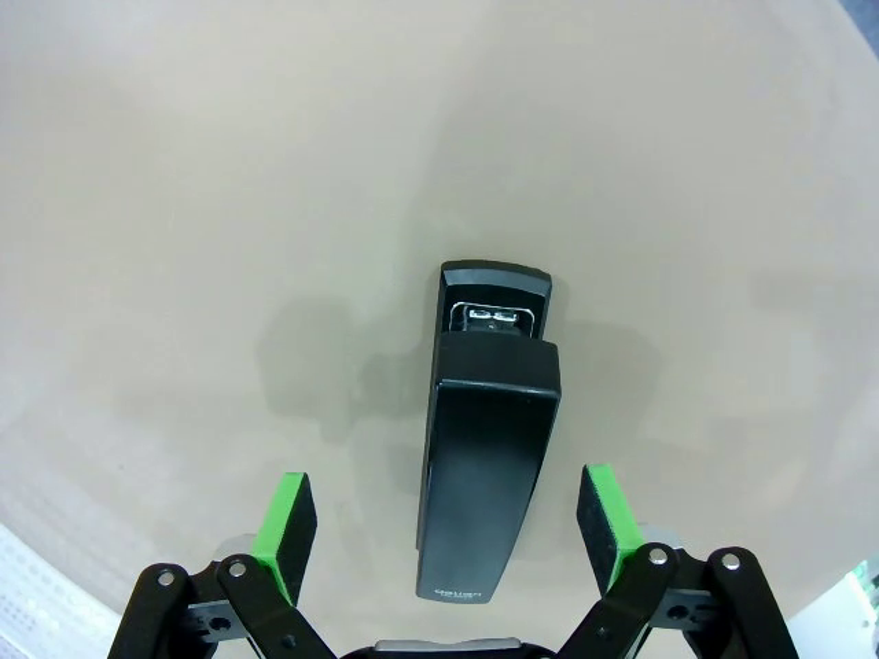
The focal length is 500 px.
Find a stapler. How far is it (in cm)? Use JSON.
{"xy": [488, 460], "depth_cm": 11.6}
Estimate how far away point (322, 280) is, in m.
0.150
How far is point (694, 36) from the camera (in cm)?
11.0
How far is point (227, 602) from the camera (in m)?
0.083
